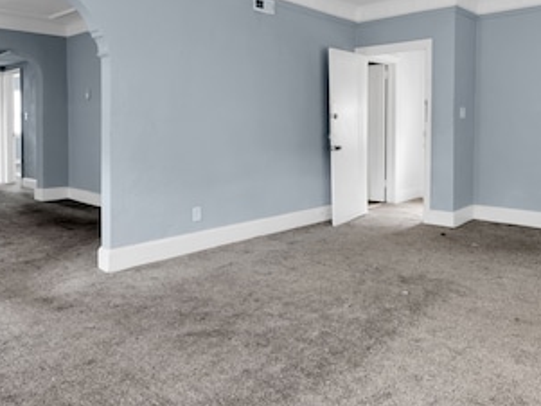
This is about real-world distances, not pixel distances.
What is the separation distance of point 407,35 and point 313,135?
5.30ft

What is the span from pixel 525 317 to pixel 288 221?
110 inches

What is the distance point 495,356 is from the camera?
249 centimetres

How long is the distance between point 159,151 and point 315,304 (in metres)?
1.84

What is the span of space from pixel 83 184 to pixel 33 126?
162cm

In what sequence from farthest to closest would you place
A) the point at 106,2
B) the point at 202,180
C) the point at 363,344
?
the point at 202,180
the point at 106,2
the point at 363,344

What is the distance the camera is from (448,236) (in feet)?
16.4

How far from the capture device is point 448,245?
4655 mm

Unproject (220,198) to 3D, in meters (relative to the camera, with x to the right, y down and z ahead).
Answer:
(-0.46, -0.06, 4.63)

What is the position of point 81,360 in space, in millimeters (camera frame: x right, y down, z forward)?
(-911, 748, 2530)

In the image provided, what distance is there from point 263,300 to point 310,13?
135 inches

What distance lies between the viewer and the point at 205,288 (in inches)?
139

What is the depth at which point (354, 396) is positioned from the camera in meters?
2.17

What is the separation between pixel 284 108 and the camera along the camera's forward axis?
16.9 feet

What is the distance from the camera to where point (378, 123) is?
23.4 ft

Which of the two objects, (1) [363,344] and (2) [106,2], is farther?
(2) [106,2]

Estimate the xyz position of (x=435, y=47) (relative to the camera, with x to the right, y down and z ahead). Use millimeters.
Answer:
(1867, -1756, 5220)

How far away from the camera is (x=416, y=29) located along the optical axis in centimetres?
535

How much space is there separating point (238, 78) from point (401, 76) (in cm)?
340

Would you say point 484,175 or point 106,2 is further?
point 484,175

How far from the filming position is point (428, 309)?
3.10m

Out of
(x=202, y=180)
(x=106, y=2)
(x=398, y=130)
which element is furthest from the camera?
(x=398, y=130)

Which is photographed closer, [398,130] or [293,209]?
[293,209]
